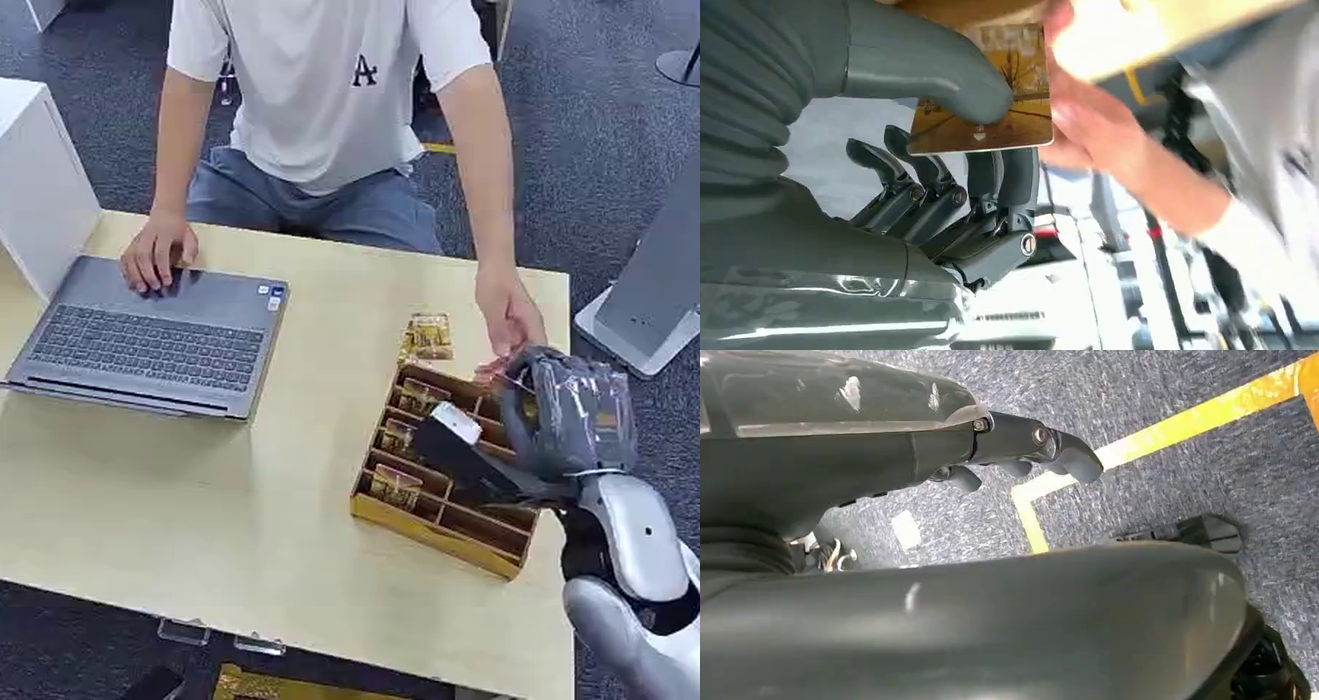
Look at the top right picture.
distance camera point (1179,133)
A) 189 centimeters
B) 308 centimeters
Answer: A) 189 centimeters
